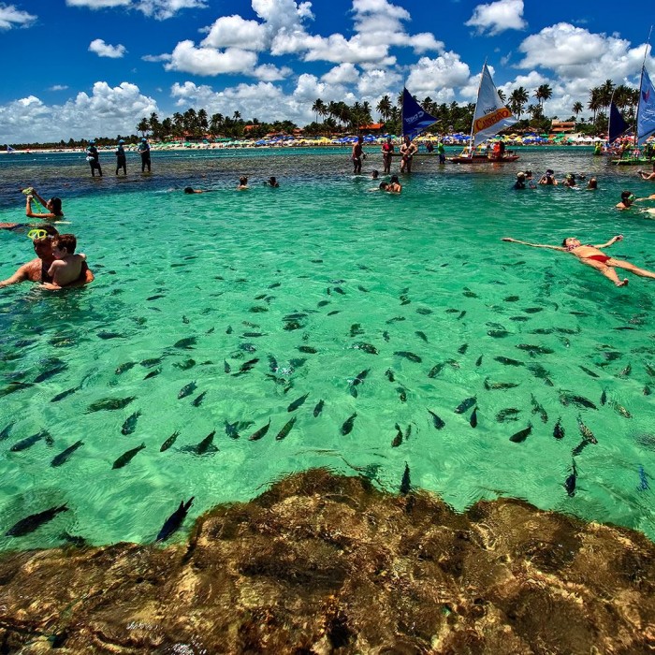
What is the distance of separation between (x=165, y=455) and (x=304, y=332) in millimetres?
3533

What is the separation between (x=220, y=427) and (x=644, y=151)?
6285cm

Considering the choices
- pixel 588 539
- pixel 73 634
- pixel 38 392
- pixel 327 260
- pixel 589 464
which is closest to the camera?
pixel 73 634

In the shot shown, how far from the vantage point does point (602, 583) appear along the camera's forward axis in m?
3.20

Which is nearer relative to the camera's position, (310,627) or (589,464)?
(310,627)

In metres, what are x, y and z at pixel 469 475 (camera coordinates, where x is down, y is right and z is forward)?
(1.59, 1.52, 4.45)

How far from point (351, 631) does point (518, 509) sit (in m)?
2.01

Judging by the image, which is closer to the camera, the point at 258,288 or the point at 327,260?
the point at 258,288

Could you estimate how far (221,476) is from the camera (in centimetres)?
453

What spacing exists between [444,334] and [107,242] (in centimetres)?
1284

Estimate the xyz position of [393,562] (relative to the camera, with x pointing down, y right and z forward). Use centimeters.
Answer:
(193, 54, 342)

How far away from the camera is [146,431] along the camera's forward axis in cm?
519

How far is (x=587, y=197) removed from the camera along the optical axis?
2305 cm

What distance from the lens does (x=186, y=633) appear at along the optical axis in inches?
116

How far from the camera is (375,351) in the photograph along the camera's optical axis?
7.01 meters

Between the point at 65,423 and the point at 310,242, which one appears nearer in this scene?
the point at 65,423

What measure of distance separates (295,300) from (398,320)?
7.98 feet

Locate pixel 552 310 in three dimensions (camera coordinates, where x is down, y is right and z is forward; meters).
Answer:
(-0.35, 4.59, 8.48)

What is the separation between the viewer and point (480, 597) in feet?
10.3

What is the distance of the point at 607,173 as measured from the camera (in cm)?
3525

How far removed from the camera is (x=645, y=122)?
98.8ft

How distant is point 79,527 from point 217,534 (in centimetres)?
136

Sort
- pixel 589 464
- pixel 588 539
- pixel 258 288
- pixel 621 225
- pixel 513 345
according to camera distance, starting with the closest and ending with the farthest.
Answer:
pixel 588 539 → pixel 589 464 → pixel 513 345 → pixel 258 288 → pixel 621 225
